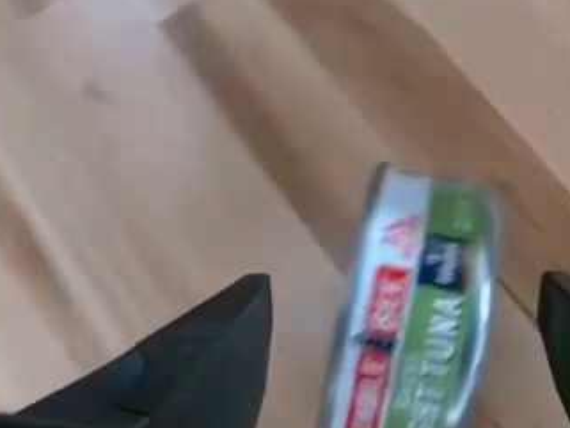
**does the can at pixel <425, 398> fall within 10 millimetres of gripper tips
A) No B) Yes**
A) No

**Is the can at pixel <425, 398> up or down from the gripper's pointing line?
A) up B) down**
B) down

